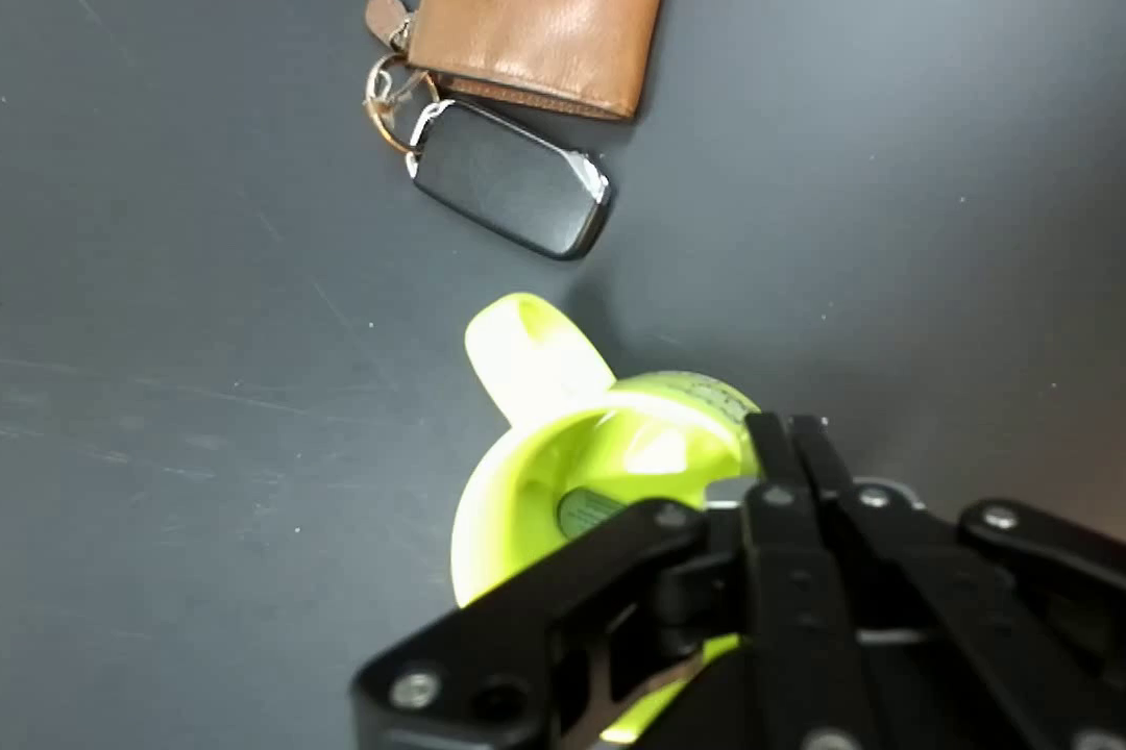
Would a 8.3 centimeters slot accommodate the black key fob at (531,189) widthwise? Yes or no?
Yes.
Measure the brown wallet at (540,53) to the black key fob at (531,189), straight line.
Approximately 4.4 centimeters.
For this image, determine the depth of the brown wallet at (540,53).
Approximately 24.8 centimeters.
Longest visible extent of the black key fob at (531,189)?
Approximately 7.5 centimeters.
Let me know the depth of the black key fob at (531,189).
Approximately 26.5 centimeters.
